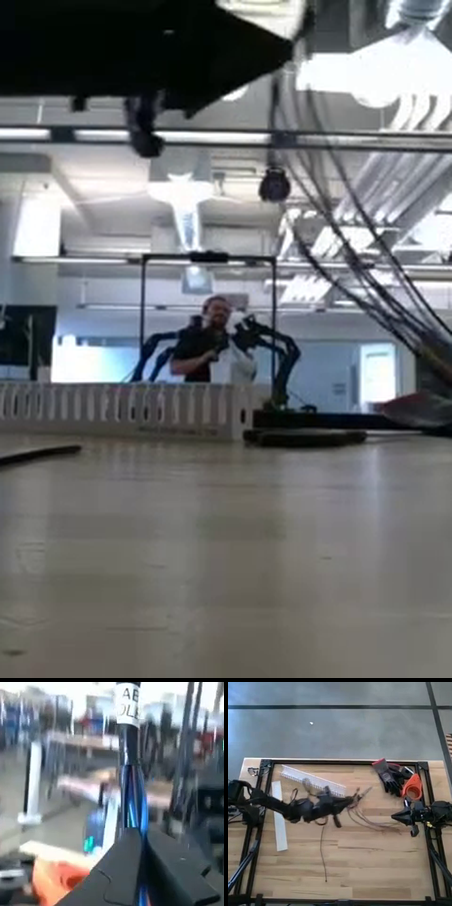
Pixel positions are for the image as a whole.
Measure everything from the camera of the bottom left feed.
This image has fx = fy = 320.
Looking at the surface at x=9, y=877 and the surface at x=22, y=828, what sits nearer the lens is the surface at x=9, y=877.
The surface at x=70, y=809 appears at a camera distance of 14 feet.
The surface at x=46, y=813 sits 13 feet from the camera.
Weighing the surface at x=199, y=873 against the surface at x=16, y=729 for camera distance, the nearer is the surface at x=199, y=873.
